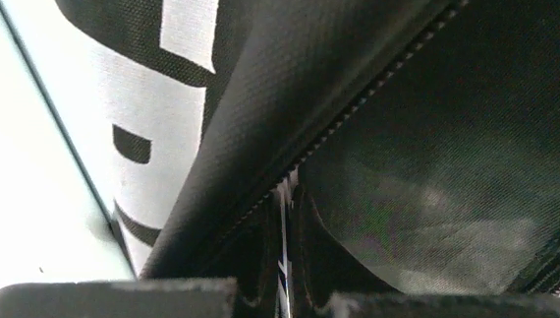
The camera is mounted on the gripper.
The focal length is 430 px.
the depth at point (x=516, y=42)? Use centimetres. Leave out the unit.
10.1
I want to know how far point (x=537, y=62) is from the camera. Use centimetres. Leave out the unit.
10.2
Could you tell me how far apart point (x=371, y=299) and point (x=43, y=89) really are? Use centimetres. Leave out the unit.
36.5
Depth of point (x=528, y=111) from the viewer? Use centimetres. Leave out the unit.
11.0
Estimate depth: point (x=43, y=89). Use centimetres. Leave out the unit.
33.5
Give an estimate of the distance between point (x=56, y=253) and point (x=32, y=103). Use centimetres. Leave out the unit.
12.2
